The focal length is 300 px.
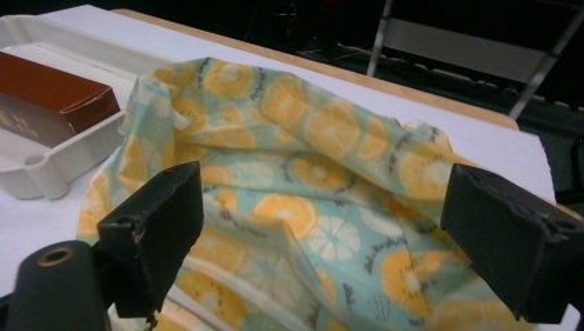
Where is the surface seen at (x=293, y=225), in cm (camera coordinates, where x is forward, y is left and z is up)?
(23.8, -0.1, -4.8)

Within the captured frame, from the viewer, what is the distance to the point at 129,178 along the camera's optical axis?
161 mm

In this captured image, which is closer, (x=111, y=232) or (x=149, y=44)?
(x=111, y=232)

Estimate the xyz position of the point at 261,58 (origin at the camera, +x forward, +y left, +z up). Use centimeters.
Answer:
(47.4, 4.8, 17.0)

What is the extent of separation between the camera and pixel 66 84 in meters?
0.257

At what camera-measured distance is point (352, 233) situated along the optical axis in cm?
23.5

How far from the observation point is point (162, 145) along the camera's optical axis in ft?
0.668

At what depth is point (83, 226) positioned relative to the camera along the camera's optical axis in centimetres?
20.8

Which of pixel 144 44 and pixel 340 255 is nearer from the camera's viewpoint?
pixel 340 255

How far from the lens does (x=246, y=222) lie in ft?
0.473

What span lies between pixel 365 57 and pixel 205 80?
6.509ft

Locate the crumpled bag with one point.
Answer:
[304,200]

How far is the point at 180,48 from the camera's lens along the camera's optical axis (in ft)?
1.562

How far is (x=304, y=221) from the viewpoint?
24.2 cm

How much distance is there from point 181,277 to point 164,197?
0.125m

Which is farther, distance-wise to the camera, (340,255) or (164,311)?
(340,255)

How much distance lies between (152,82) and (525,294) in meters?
0.231

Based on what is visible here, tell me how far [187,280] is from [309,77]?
33.6 centimetres
